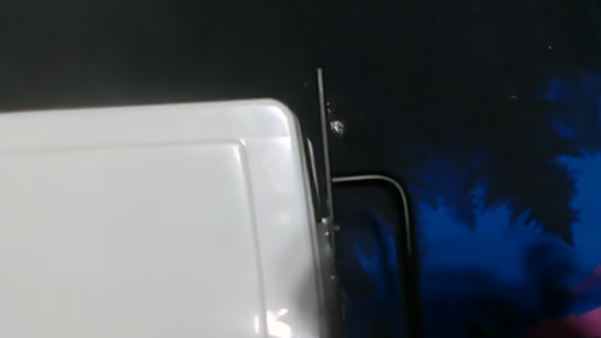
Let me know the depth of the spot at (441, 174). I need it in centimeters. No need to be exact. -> 37
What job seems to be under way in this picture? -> Unclear; perhaps handling a white object
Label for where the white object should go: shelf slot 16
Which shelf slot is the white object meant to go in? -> Slot 16
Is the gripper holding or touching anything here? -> No gripper is clearly visible
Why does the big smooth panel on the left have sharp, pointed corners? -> Its visible corner is rounded
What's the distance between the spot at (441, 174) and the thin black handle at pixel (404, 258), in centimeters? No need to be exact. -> 6
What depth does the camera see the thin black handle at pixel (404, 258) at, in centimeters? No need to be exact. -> 37
